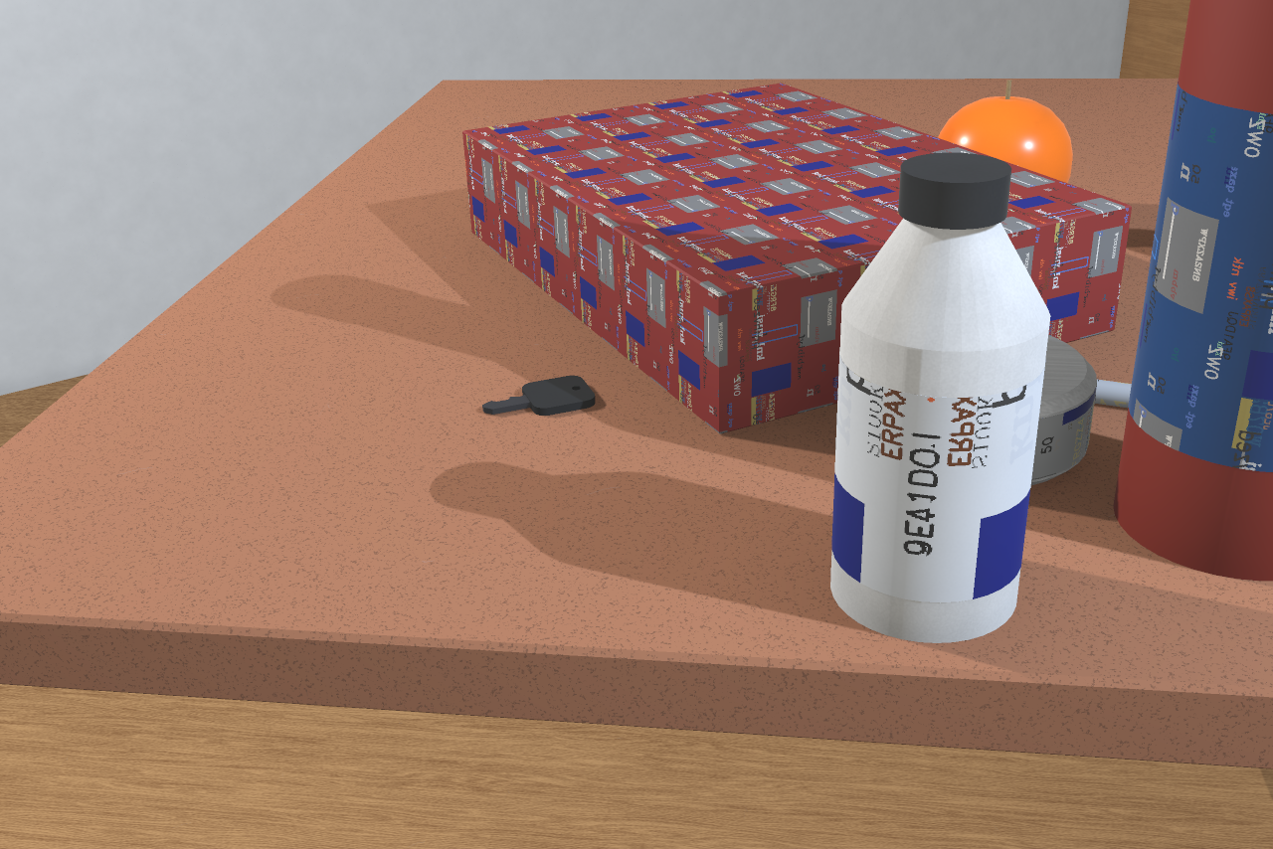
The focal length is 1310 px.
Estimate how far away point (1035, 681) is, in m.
0.39
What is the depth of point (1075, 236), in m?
0.57
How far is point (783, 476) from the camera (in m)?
0.50
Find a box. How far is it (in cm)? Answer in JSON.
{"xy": [748, 236], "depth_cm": 56.1}
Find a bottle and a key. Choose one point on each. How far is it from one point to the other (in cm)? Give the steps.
Bottle: pixel (938, 412), depth ≈ 36.7 cm
Key: pixel (547, 397), depth ≈ 55.7 cm
Offset in the image plane ≈ 12.2 cm
Depth offset = 55.7 - 36.7 = 19.0 cm
Straight-line distance = √(offset in the image plane² + depth offset²) = √(12.2² + 19.0²) = 22.6 cm
